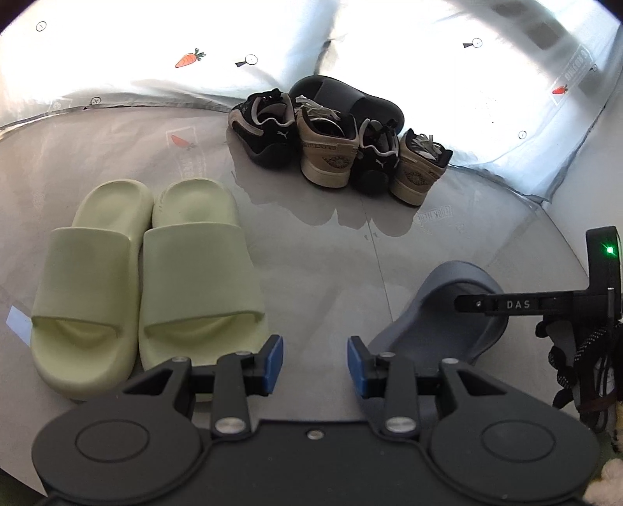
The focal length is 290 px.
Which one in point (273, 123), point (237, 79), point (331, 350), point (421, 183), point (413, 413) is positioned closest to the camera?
point (413, 413)

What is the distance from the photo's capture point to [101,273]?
0.178m

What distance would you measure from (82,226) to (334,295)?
0.291m

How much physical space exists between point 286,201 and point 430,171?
0.238 m

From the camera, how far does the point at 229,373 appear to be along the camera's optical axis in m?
0.086

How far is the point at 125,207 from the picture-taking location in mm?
266

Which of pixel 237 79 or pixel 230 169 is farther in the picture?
pixel 237 79

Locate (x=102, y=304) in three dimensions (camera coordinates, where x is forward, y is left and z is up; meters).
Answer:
(0.173, 0.161, -0.027)

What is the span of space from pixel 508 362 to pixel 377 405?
230 millimetres

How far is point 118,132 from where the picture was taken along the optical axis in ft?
1.370

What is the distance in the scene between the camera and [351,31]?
0.450 meters

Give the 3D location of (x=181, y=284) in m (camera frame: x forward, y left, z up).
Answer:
(0.194, 0.098, -0.011)

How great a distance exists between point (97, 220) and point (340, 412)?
31.5 centimetres

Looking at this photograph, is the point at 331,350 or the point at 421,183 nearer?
the point at 331,350

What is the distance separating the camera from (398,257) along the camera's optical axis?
14.91 inches

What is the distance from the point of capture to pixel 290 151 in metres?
0.415

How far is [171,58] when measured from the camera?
0.461 metres

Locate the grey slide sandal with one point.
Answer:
[440, 311]
